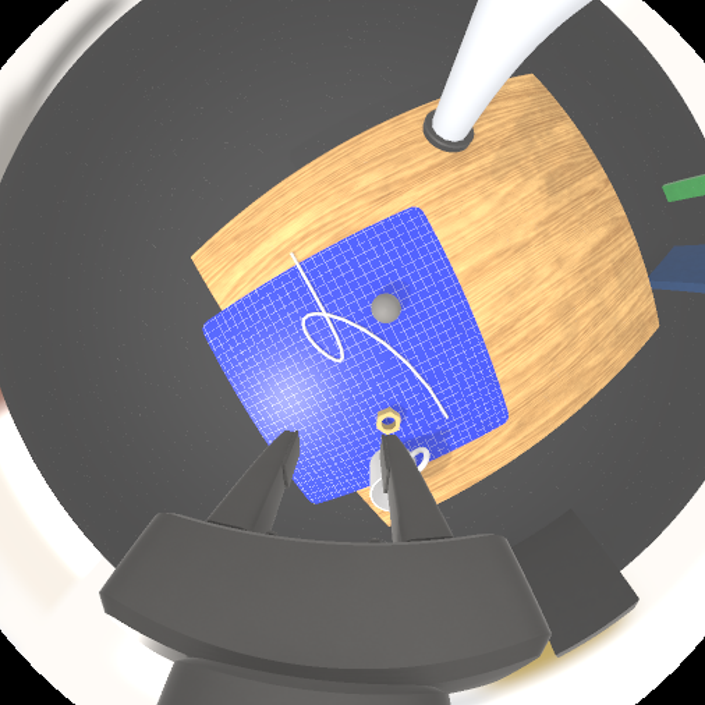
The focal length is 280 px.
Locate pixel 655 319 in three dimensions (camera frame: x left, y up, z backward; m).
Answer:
(-0.753, 0.079, -0.402)

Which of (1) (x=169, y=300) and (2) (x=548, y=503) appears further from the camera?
(2) (x=548, y=503)

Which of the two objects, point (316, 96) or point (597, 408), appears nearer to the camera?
point (316, 96)

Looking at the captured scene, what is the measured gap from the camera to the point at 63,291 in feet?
4.042

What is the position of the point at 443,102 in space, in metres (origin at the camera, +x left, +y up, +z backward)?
(-0.128, 0.352, -0.271)

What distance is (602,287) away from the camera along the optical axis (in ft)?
1.327

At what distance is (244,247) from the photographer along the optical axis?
0.432 m

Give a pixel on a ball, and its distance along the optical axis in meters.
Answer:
(386, 308), 0.397 meters

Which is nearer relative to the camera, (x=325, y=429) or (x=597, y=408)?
(x=325, y=429)

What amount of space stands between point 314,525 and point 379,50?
8.875ft

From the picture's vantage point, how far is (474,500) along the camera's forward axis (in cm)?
135.0

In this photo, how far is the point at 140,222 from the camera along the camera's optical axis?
112.2 centimetres

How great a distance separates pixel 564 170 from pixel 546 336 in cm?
34.5

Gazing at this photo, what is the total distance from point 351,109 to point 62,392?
111.26 inches

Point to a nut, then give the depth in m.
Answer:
(388, 427), 0.474 m

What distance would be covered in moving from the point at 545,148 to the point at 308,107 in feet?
3.766

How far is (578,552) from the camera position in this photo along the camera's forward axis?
3.389 feet

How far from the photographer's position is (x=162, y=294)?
3.936 ft

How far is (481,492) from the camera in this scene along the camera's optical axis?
133.6 centimetres
